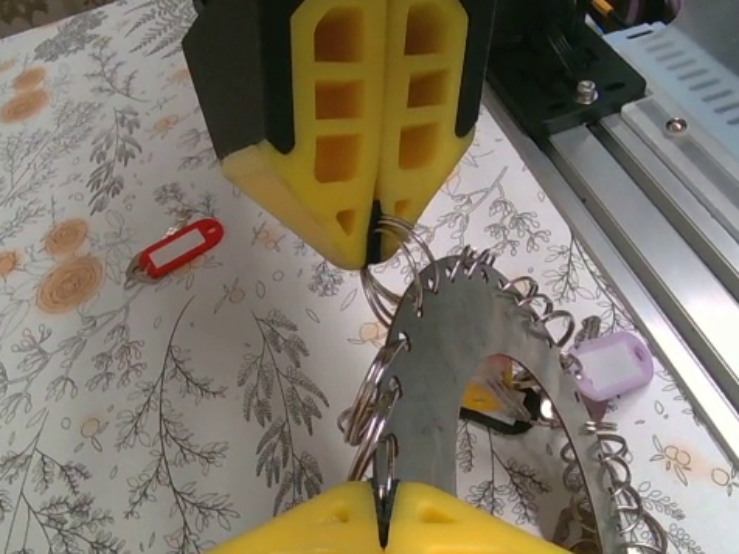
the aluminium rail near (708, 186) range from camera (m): 0.287
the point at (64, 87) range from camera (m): 0.474
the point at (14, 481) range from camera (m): 0.259
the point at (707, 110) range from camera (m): 0.320
